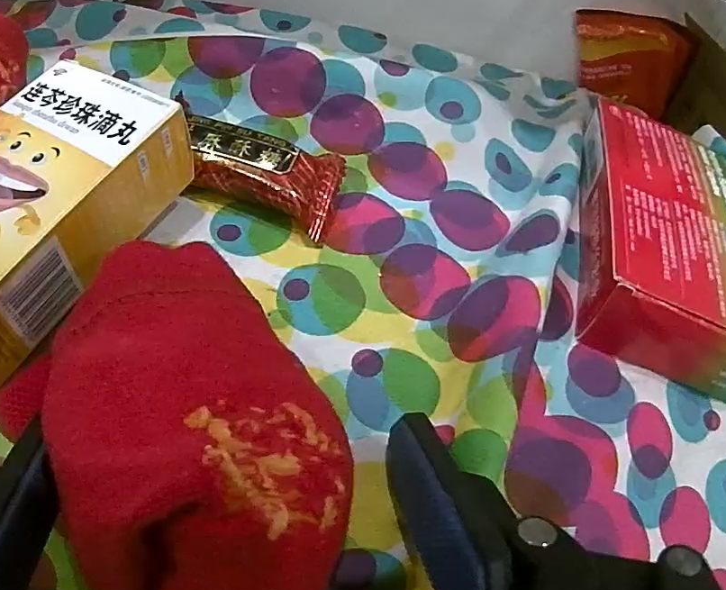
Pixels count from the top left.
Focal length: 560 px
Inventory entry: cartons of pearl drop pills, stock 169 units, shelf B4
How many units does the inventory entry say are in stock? The entry lists 169 units in stock.
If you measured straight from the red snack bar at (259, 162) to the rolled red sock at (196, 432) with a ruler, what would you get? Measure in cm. 10.7 cm
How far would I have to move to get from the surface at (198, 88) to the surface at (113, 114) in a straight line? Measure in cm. 7.9 cm
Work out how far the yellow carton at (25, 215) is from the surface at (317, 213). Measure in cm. 8.6 cm
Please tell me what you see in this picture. A folded red piece of fabric with a yellowish mark sits by your gripper on a colourful spotted cloth, with a yellow and white box, a red box and some shiny wrapped packets around it.
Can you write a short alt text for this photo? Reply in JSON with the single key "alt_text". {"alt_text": "Red fabric bundle between dark gripper fingers, with boxes and shiny packets on a spotted cloth"}
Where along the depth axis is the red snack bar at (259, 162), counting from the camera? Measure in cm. 16.4 cm
